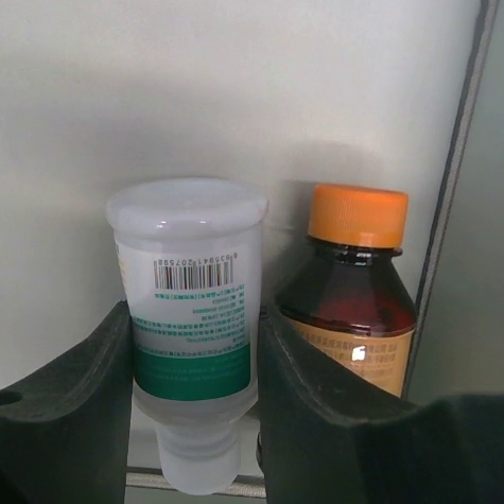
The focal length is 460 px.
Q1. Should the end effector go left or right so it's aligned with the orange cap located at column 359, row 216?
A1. Pretty sure it's right.

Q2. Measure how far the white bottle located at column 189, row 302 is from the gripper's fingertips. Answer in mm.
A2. Approximately 32 mm.

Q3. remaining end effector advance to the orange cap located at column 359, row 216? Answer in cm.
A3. I'd say 1.1 cm.

